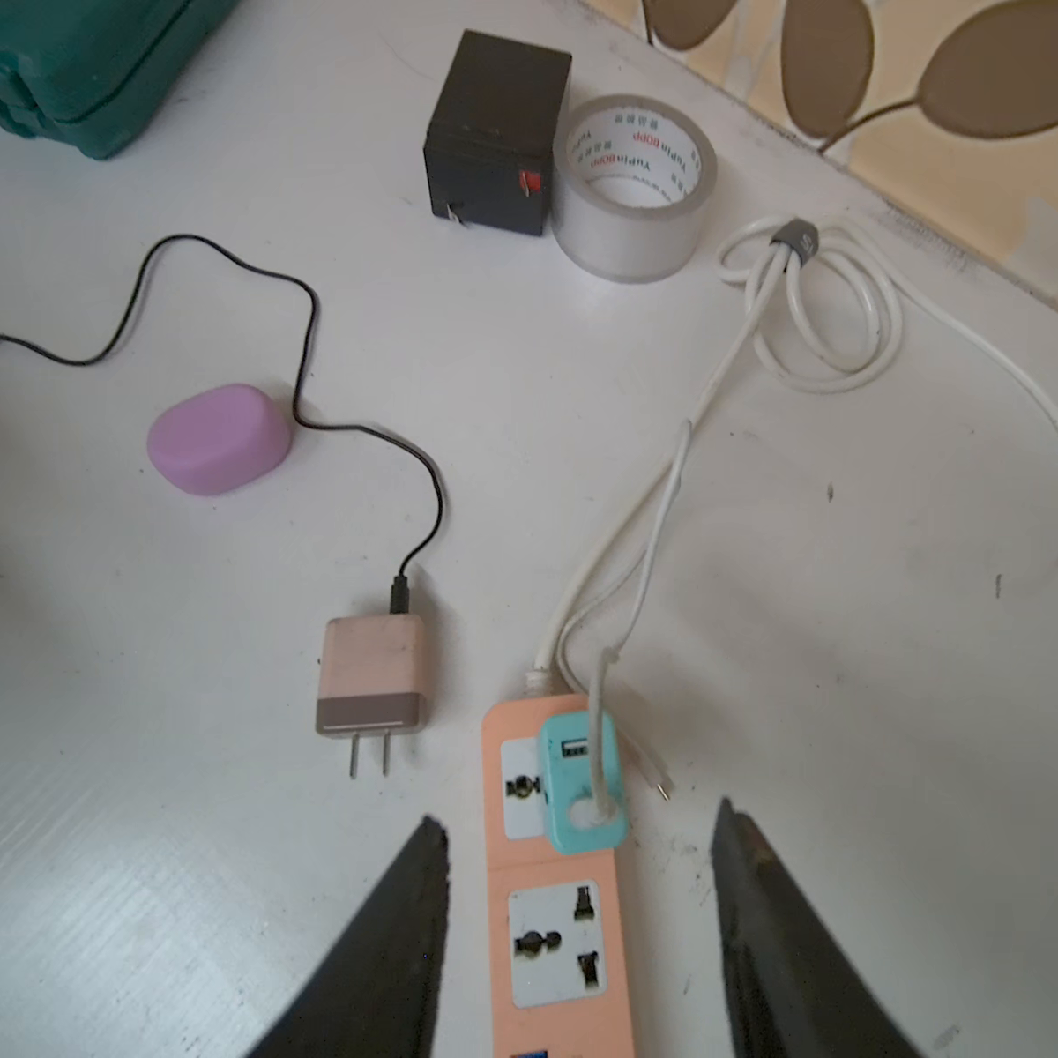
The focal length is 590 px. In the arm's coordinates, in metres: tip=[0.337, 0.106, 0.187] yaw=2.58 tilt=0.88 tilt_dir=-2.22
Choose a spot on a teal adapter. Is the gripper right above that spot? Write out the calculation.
Teal adapter: pixel (583, 779)
Going straight down, the gripper lands at: (533, 820)
Error right in the picture ≈ 0.018 m
Error up in the picture ≈ 0.014 m
Picture right, in the arm's axes = (cos(yaw), sin(yaw)) = (cos(2.58), sin(2.58)) = (-0.846, 0.533)
Picture up, in the arm's axes = (-sin(yaw), cos(yaw)) = (-0.533, -0.846)
Move = error right × picture right + error up × picture up = 0.018 × (-0.846, 0.533) + 0.014 × (-0.533, -0.846) = (-0.023, -0.002) m
New position = tip + move = (0.337, 0.106) + (-0.023, -0.002) = (0.314, 0.104) m
Distance to move = √((-0.023)² + (-0.002)²) = 0.023 m
Lined up (within 0.02 m)? 0.023 ≥ 0.02, so no
